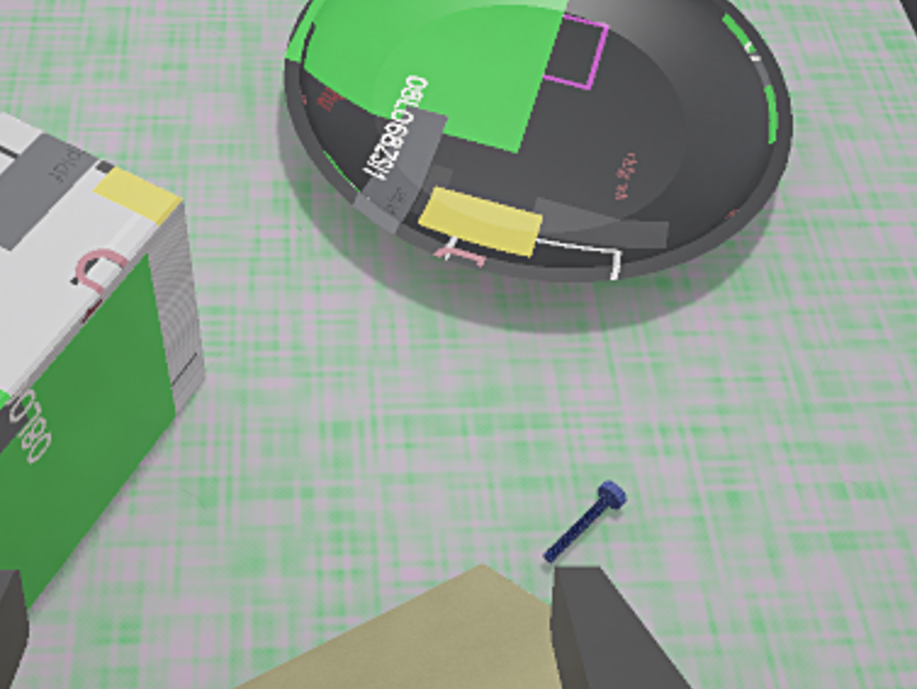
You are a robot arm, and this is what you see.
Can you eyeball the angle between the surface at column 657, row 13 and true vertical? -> 63 deg
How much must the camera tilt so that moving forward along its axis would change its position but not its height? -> 56 deg
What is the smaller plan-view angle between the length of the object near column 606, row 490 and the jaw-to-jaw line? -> 44 deg
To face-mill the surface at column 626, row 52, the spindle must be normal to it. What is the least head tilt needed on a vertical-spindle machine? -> 2 deg
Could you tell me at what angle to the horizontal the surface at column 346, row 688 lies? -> 47 deg
